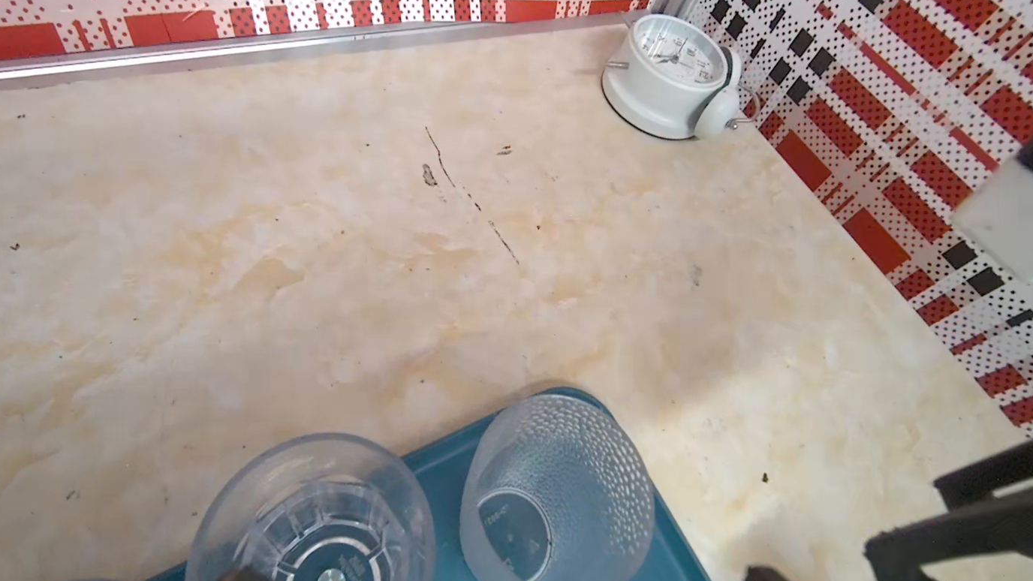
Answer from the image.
In 'the white alarm clock is ___ the camera than the pebbled frosted tumbler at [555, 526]', which phrase, farther from or closer to, would make the sentence right?
Answer:
farther from
A list sorted from nearest to farthest from the camera puts the white alarm clock before the pebbled frosted tumbler. Is that order correct or wrong?
Answer:
wrong
Scrolling through this picture from its upper end, which of the white alarm clock or the pebbled frosted tumbler do you come across first?
Answer:
the white alarm clock
